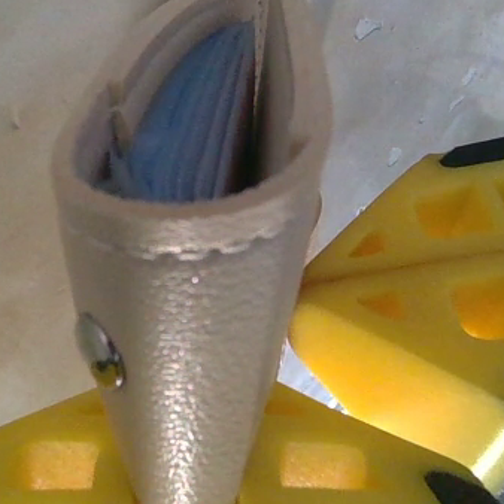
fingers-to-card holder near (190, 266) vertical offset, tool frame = 2 inches up
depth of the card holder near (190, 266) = 2 inches
